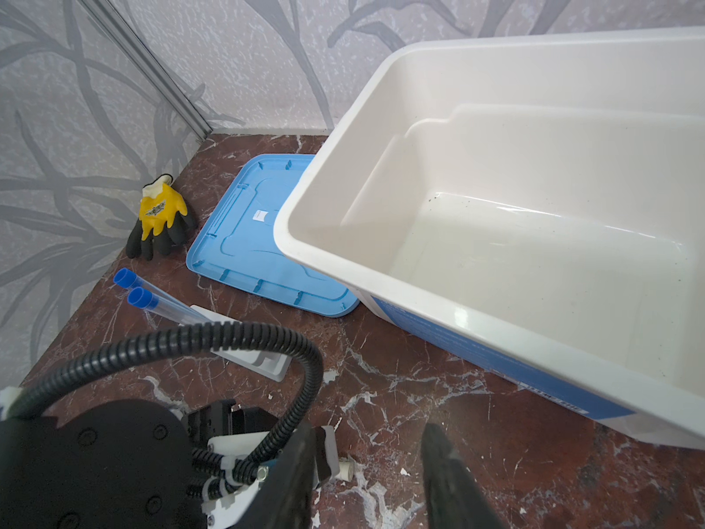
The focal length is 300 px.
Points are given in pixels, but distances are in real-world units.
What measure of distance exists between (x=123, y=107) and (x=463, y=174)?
722mm

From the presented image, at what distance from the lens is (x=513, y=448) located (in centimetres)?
25.6

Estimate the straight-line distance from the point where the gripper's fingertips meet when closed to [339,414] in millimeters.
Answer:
250

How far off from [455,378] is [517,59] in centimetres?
27.6

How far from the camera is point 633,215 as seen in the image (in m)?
0.28

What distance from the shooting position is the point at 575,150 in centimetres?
27.0

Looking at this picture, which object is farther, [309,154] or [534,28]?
[309,154]

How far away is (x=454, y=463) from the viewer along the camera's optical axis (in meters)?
0.07

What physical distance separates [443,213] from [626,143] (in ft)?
0.61

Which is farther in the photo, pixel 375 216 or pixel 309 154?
pixel 309 154

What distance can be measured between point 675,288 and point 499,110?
22.4 cm

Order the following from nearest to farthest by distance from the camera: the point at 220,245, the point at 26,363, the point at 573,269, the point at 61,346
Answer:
the point at 573,269, the point at 220,245, the point at 61,346, the point at 26,363

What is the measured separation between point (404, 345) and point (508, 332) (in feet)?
0.66

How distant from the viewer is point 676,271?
0.27m

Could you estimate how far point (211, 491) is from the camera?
0.18m

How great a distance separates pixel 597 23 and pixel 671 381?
34.3 centimetres

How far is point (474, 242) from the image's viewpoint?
0.35m

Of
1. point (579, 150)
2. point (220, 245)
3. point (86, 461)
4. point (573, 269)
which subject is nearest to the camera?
point (86, 461)

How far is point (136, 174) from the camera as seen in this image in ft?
2.30

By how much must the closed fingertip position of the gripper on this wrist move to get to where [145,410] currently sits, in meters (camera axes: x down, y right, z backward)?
(0.014, -0.101, -0.052)

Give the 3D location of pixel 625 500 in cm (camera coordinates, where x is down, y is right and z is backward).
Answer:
(16.8, 20.8, -21.7)

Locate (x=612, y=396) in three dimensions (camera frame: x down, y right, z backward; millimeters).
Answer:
(51, 107, -117)

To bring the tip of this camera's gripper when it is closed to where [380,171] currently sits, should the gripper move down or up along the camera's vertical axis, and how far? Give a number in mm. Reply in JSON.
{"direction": "up", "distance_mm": 142}

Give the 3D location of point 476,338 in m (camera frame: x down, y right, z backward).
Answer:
(0.035, 0.063, -0.148)

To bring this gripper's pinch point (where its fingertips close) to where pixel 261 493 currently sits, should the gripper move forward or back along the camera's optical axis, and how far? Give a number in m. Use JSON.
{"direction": "back", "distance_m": 0.027}

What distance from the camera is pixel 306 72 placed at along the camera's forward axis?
1.727 ft

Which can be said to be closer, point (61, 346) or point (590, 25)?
point (590, 25)
